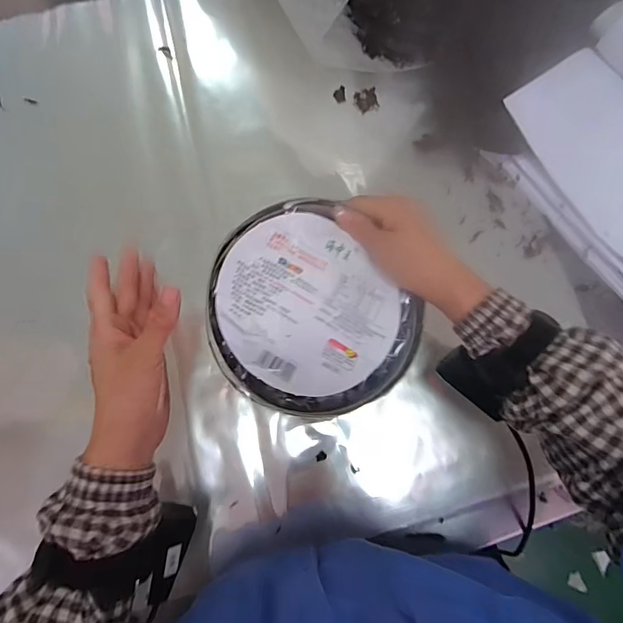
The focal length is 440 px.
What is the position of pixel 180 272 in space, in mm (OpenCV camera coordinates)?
(-143, -43, 485)

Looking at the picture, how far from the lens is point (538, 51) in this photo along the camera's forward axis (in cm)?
53.4

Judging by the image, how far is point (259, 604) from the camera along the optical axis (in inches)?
11.46

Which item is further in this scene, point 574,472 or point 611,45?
point 611,45

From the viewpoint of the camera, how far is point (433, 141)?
531mm

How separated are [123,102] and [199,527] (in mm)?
516

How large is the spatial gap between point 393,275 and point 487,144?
0.816 ft

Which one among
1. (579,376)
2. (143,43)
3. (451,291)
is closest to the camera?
(579,376)

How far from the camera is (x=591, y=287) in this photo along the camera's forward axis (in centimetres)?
50.4

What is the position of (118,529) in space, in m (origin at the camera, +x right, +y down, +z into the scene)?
(-0.129, 0.145, 0.297)

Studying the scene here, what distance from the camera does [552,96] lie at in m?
0.512

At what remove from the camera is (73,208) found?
0.542 meters

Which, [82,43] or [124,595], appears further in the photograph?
[82,43]

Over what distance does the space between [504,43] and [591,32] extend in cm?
12.3

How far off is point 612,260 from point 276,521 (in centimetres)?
45.9

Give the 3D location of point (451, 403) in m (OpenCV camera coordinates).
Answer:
(0.151, 0.099, 0.477)

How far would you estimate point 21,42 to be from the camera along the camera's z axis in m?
0.549

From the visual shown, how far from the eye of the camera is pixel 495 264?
0.507 m

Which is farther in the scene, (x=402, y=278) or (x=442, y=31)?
(x=442, y=31)

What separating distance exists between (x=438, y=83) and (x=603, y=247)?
10.57 inches

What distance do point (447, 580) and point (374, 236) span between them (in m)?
0.267

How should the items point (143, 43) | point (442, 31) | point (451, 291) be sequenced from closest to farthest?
point (451, 291) < point (442, 31) < point (143, 43)

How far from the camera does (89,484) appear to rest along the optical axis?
0.994ft
